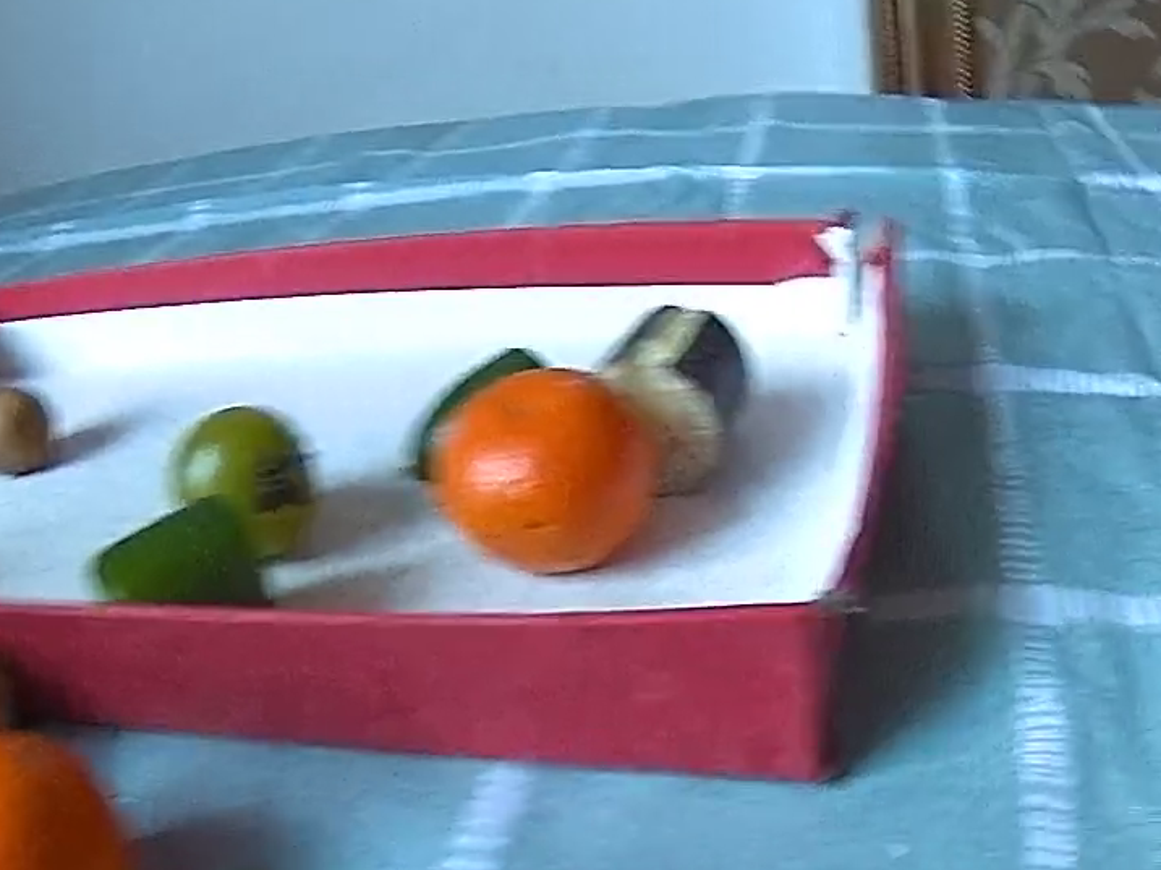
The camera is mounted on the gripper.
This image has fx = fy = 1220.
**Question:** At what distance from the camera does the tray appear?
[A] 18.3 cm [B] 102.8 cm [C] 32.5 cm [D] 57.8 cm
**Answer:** A

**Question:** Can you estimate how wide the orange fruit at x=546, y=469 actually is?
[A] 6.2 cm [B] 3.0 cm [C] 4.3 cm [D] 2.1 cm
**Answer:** C

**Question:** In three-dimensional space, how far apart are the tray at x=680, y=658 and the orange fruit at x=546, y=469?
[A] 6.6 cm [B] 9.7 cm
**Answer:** A

